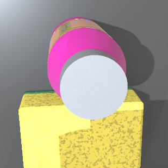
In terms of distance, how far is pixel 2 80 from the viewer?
238 millimetres

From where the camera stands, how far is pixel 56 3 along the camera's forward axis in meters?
0.224

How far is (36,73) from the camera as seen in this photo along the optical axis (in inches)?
9.39

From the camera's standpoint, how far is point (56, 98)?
0.224 meters

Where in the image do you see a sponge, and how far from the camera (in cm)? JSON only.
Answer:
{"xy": [77, 137], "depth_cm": 21.7}

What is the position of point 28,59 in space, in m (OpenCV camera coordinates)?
(-0.041, -0.018, 0.235)

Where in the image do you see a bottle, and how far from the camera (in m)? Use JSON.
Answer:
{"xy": [87, 68], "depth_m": 0.132}

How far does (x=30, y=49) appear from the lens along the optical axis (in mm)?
233

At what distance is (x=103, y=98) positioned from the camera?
0.137 metres

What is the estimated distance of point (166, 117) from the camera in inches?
10.20

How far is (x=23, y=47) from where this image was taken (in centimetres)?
23.2
